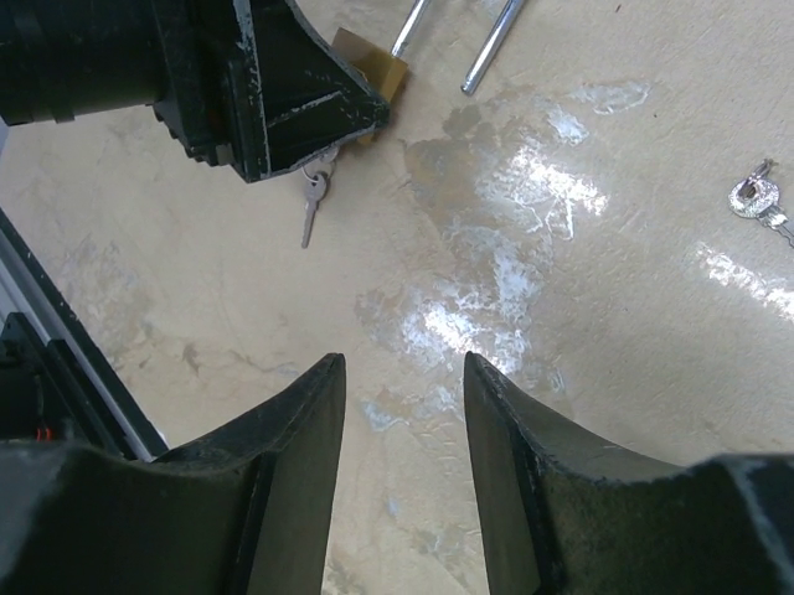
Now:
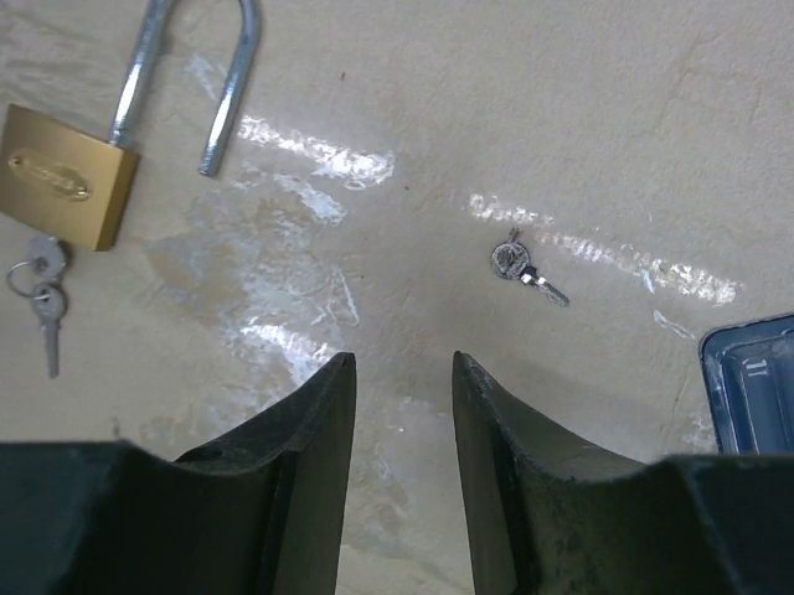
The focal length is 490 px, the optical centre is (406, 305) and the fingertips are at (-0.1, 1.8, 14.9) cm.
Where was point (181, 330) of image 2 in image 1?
[413, 220]
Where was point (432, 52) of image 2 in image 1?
out of view
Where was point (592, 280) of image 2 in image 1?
out of view
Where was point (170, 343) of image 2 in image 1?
[400, 230]
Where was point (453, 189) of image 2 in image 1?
[706, 120]
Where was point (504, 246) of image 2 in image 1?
[749, 182]
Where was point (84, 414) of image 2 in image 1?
[319, 277]
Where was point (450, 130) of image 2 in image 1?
[718, 62]
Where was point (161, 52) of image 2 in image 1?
out of view
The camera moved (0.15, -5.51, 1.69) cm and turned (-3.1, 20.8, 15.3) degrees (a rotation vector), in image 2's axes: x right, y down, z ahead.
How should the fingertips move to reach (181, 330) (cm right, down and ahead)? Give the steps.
Same point in image 1: (413, 220)
Lens distortion: small
With the camera's turn undone = (413, 220) rotated by (3.1, -20.8, -15.3) degrees = (200, 212)
Shift in y = 212 - 330 = -118 px
Pixels from centre = 212 - 305 = -93 px
Depth = (focal length * move down - pixels from centre * move ahead) / shift = (490 * (-5.51) - (-93) * 1.69) / (-118) = (-2699.9 - (-157.17)) / (-118) = -2542.73 / (-118) = 21.5 cm
Right of the camera = (x - centre x) * depth / focal length = (181 - 406) * 21.5 / 490 = -9.9 cm
Down from the camera = (y - centre y) * depth / focal length = (330 - 305) * 21.5 / 490 = 1.1 cm
Offset = (right, down, depth) - fingertips = (-9.9, 1.1, 21.5) - (-0.1, 1.8, 14.9) = (-9.8, -0.7, 6.6) cm
Would closing now pinch that exact spot? no
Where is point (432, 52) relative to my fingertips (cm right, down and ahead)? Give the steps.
Same point in image 1: out of view, so can't triangulate
Depth by eye ≈ 18.3 cm
Right of the camera = (x - centre x) * depth / focal length = (432 - 406) * 18.3 / 490 = 1.0 cm
Down from the camera = (y - centre y) * depth / focal length = (52 - 305) * 18.3 / 490 = -9.4 cm
Offset = (right, down, depth) - fingertips = (1.0, -9.4, 18.3) - (-0.1, 1.8, 14.9) = (1.1, -11.2, 3.4) cm
Would closing now pinch that exact spot? no
